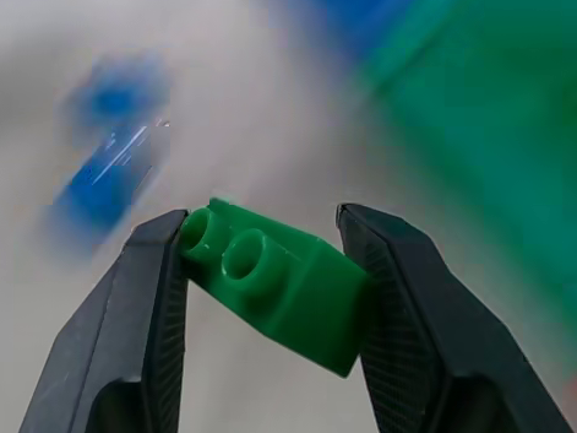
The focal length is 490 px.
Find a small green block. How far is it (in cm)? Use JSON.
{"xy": [277, 281], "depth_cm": 7.3}
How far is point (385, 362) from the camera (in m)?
0.075
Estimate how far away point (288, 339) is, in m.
0.071
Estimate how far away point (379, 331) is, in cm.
7.8
